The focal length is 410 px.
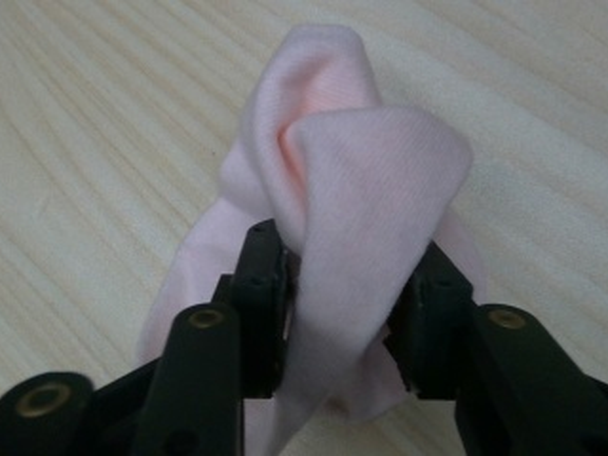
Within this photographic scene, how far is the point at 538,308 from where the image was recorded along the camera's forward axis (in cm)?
10.9

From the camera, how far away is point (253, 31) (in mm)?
127

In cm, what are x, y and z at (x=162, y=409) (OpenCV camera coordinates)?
(-1.7, 2.2, 5.0)

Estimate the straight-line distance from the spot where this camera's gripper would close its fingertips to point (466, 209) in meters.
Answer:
0.039

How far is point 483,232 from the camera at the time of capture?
112 millimetres

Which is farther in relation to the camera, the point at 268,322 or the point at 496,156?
the point at 496,156

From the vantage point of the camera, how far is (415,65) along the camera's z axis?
119mm

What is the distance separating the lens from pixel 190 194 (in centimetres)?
12.5

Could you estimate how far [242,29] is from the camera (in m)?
0.127

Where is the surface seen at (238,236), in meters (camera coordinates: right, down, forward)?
(-0.015, 0.002, 0.098)

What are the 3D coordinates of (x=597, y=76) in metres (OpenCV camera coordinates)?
(0.079, -0.041, 0.112)

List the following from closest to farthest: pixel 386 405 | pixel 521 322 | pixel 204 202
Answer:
pixel 521 322 < pixel 386 405 < pixel 204 202

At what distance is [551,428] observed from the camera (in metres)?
0.048

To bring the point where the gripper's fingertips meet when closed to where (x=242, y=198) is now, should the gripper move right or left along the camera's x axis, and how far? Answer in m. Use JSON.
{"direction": "left", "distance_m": 0.021}

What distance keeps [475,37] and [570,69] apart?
0.027 metres

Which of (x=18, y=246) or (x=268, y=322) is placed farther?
(x=18, y=246)

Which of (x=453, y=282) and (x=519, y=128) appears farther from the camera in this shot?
(x=519, y=128)

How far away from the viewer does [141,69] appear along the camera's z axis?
0.131 m

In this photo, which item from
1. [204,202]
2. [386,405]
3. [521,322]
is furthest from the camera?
[204,202]

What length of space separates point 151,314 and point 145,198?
36mm

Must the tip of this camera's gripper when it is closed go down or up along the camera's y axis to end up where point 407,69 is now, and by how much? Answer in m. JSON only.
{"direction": "up", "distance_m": 0.052}

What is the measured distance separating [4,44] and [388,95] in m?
0.131

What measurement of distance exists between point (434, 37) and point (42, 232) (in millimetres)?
134

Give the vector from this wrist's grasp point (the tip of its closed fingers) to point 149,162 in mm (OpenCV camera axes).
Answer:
(-55, -27, 15)

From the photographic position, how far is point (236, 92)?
12.6 centimetres

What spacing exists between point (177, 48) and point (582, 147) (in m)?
0.121

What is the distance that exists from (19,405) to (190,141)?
0.089 m
